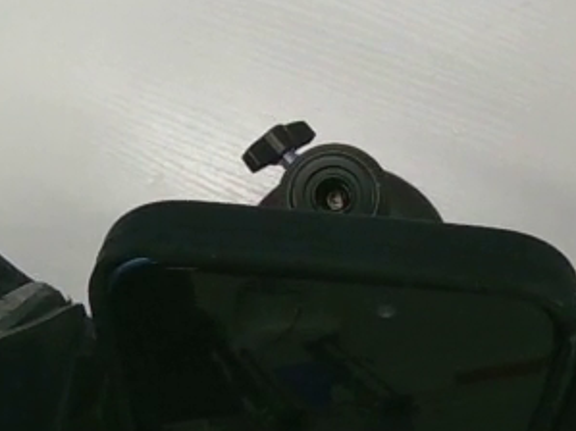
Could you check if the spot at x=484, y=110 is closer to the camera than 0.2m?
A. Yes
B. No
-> B. No
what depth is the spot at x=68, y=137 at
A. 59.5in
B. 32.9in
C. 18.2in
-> C. 18.2in
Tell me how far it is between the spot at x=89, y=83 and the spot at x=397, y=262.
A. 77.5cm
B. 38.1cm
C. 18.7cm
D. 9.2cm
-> B. 38.1cm
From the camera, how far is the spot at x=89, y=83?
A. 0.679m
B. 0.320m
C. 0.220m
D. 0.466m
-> D. 0.466m
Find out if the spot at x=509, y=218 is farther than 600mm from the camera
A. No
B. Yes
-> A. No
